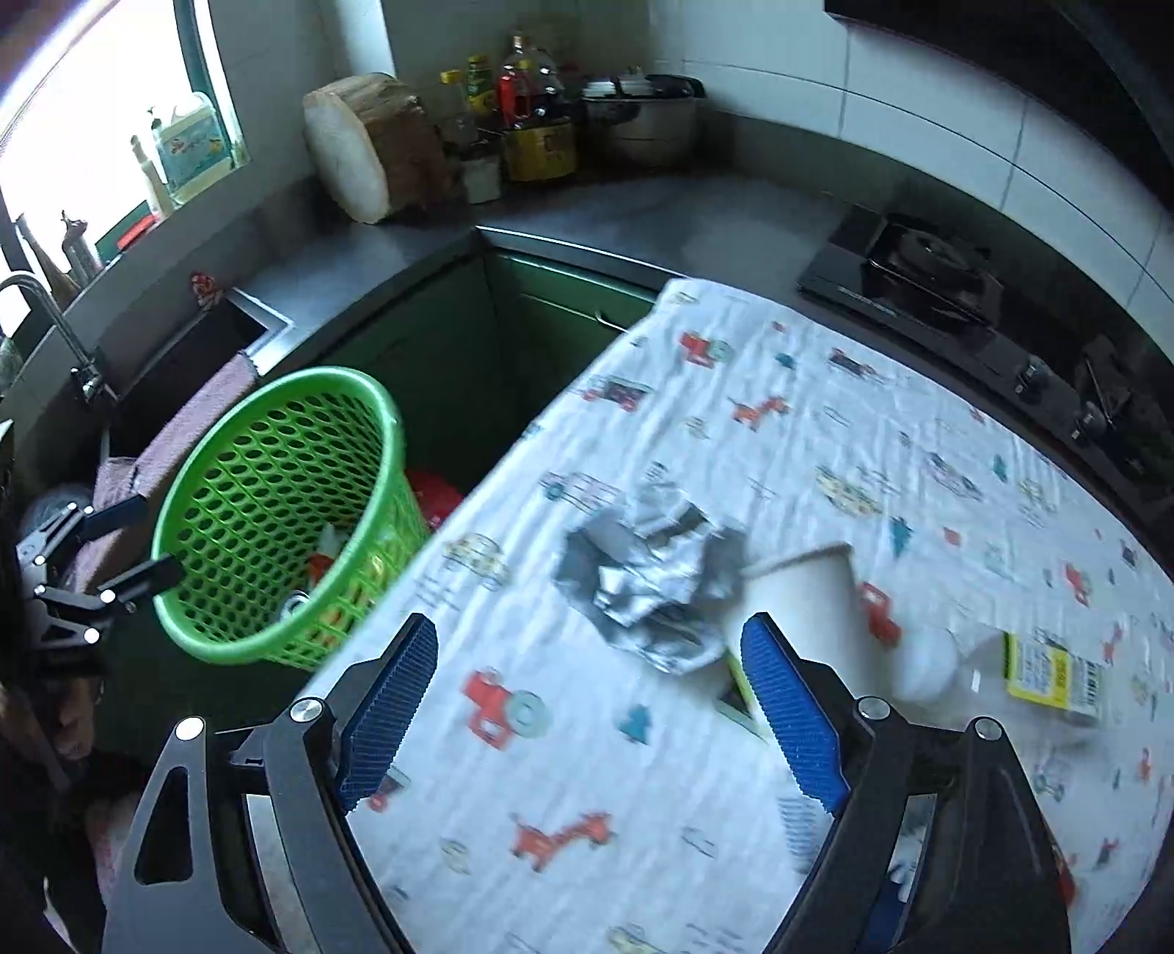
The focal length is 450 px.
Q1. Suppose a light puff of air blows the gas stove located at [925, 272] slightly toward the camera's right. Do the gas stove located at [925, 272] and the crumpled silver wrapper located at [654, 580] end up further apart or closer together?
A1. further apart

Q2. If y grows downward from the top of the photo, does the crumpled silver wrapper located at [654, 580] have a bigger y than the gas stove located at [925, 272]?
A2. yes

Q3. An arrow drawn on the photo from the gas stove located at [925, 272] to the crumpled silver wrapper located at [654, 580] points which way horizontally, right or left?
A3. left

